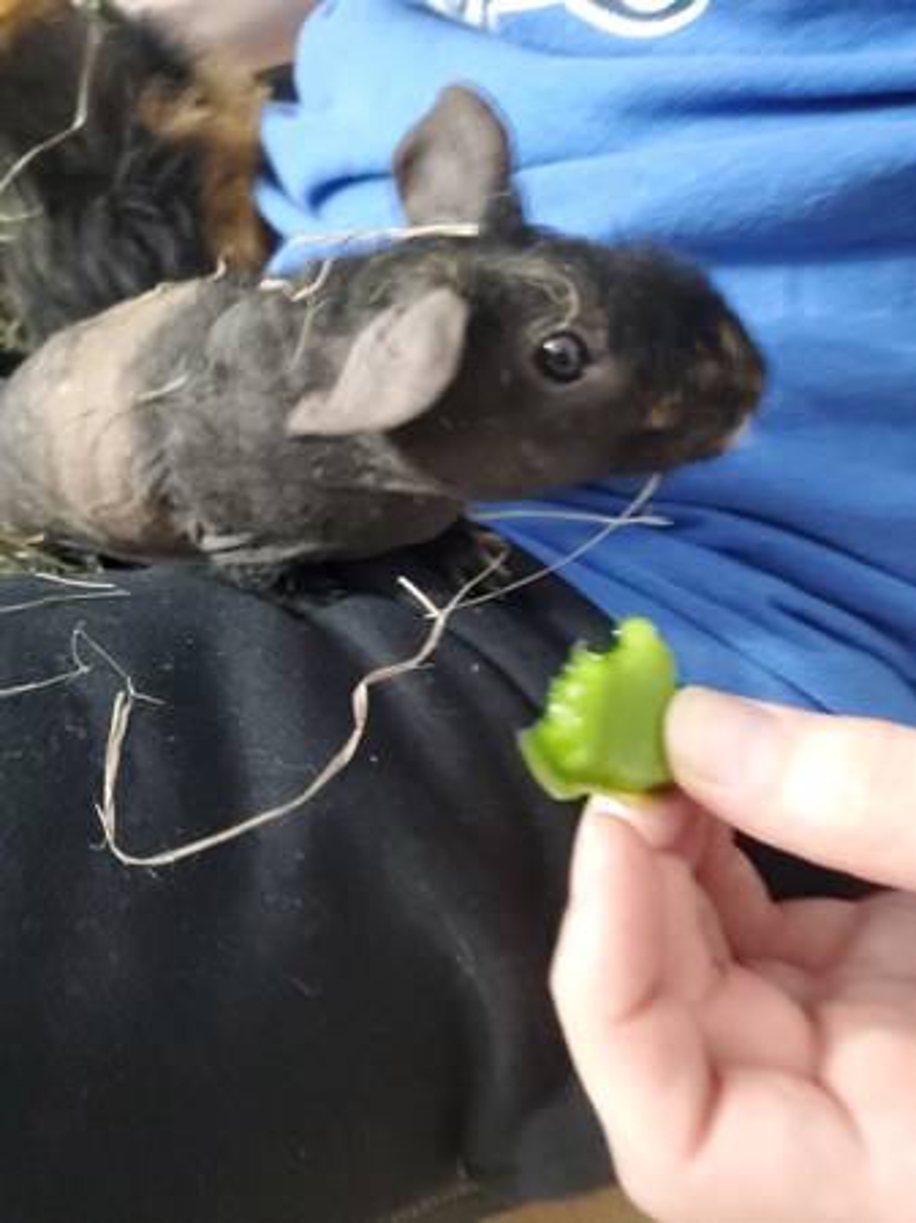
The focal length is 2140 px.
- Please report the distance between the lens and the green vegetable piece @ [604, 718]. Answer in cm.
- 28.4 cm
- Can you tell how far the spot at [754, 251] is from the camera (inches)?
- 15.1 in
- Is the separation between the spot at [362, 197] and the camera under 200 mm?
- no
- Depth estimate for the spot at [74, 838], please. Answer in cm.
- 32.1 cm
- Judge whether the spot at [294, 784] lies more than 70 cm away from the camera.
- no
